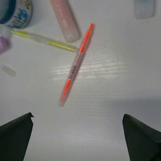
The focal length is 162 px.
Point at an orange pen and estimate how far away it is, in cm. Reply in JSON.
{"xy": [75, 65], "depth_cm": 25.9}
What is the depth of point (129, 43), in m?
0.227
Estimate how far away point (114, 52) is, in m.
0.237
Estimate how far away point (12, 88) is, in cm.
32.6
